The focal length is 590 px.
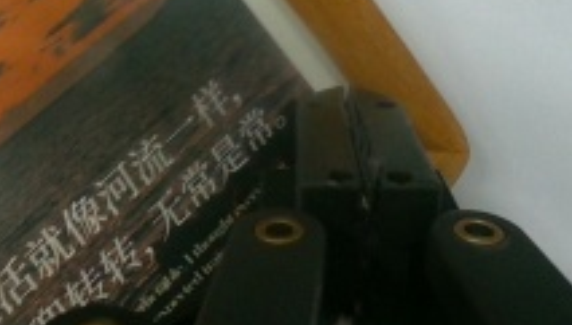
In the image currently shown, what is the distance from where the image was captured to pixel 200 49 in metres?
0.132

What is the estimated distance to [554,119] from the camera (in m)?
0.142

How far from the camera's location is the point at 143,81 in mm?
128

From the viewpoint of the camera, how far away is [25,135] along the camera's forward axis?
0.122 m

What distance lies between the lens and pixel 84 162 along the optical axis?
12.1 cm

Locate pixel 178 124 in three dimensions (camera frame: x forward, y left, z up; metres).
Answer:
(0.125, 0.023, 0.008)

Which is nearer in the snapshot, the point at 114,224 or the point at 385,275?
the point at 385,275

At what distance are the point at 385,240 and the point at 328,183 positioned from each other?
0.035 feet

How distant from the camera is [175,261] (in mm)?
111

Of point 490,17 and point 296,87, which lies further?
point 490,17

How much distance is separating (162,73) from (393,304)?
0.243 feet

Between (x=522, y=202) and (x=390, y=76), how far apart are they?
0.042m

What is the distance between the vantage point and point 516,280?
6.3cm

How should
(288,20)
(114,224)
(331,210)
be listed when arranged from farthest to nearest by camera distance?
(288,20)
(114,224)
(331,210)

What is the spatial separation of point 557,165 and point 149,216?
94 mm

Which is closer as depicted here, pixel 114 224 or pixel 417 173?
pixel 417 173

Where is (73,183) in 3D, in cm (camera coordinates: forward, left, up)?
(11.9, 4.3, -0.4)

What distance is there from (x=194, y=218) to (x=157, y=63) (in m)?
0.038

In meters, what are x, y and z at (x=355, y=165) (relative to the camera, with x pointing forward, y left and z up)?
(0.084, -0.010, 0.000)

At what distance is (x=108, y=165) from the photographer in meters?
0.121

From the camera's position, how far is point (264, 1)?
14.0cm

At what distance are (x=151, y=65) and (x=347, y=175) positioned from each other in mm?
65

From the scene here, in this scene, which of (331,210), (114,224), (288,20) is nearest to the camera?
(331,210)
